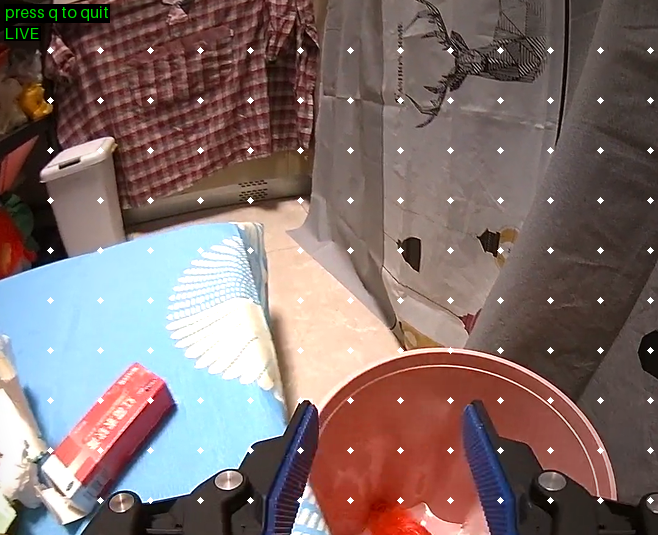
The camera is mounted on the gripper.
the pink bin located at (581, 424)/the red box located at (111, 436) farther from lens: pink bin
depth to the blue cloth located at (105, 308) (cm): 32.3
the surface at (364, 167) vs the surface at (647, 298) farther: surface at (364, 167)
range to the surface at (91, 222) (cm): 86.1
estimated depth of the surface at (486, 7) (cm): 32.0
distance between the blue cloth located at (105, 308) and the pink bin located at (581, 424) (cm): 45.2
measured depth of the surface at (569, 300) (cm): 28.8
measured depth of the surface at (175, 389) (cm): 24.5
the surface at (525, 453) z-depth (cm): 7.7
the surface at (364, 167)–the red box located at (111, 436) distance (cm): 65.8
